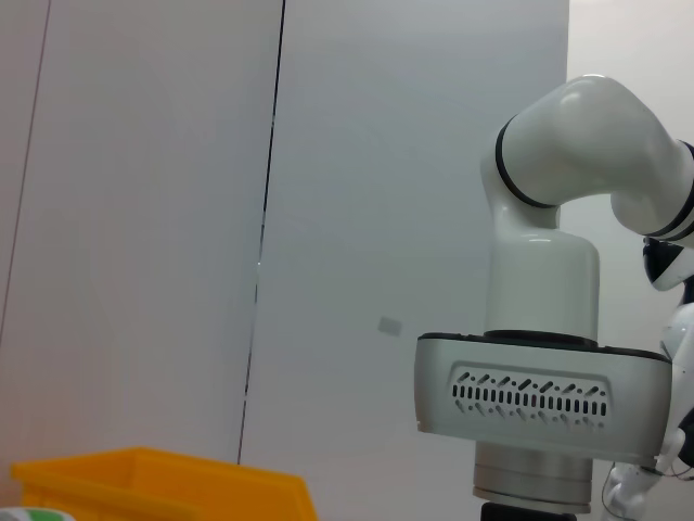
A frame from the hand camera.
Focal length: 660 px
**Work out how far the point at (631, 249) is from the camera's viewpoint. Report lengths in centimetres. No need to be exact.**
243 cm.

**Work out how far the point at (300, 204) is from the camera's viewpoint. Report lengths in centimetres. No need to be exact.**
93 cm.

**Work out how far the point at (476, 150) is from the camera's viewpoint. Report lengths in centimetres. No need to be exact.**
86 cm.

**Work out how far the point at (606, 302) is from the camera's viewpoint. Report lengths in centimetres. No need to be exact.**
244 cm.

**Work out how far the point at (188, 326) is from the camera's viewpoint. Report lengths in centimetres. No need to be exact.**
80 cm.

**Work out how far the point at (210, 122) is from the camera's viewpoint. Report lengths in centimetres. No need to be exact.**
83 cm.

**Estimate the true distance between the point at (606, 302) and the point at (677, 338). Report lengths in centimetres. No need to be exact.**
60 cm.

**The point at (677, 338): less than 300 cm from camera?**
Yes.

